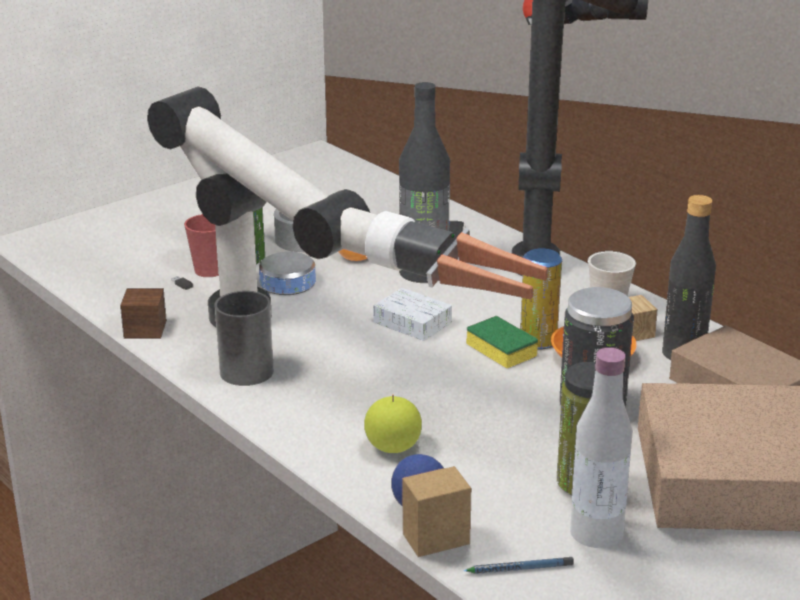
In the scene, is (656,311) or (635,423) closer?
(635,423)

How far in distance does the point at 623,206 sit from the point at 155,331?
2.88 m

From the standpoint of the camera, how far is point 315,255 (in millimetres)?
1760

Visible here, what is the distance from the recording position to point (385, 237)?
169.9 centimetres

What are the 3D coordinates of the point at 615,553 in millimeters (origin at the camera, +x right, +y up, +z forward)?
(238, -280, 1541)

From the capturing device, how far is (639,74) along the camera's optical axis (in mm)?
5376

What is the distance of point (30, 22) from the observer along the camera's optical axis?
85.15 inches

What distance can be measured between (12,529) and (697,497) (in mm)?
1953

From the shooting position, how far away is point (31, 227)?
7.527ft

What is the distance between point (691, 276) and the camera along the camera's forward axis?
1841mm

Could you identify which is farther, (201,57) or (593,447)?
(201,57)

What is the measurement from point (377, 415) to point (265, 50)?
1005 mm

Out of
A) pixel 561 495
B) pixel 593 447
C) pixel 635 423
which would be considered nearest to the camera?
pixel 593 447

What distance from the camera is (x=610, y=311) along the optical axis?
1714 millimetres

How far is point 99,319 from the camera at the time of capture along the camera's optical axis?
6.616 feet

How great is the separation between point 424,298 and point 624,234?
2509 millimetres

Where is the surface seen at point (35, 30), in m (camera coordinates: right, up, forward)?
(-0.568, 0.420, 2.173)

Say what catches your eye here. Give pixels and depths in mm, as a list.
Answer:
- bottle (424, 171): 2029 mm
